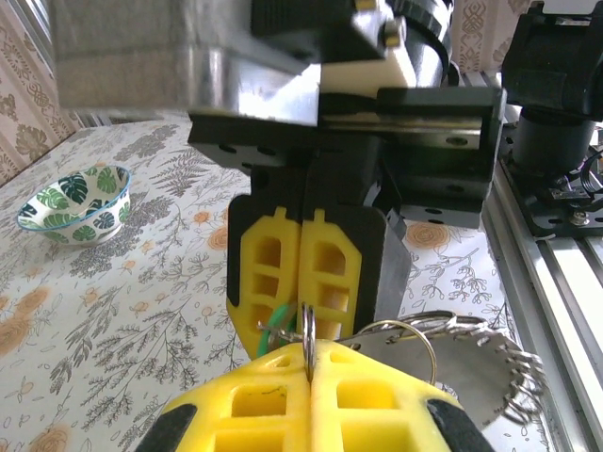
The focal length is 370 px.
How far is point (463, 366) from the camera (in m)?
0.106
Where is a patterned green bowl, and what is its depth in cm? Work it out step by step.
Position in the image: (76, 201)
Endpoints: (26, 204), (129, 207)
Size in pixels = sqrt((129 - 26)^2 + (207 - 204)^2) = 103 px
Actual size ≈ 11.8 cm
Depth = focal length * actual size / size in pixels = 370 * 11.8 / 103 = 42.4 cm
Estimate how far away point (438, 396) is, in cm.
6.4
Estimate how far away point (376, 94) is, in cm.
11.1
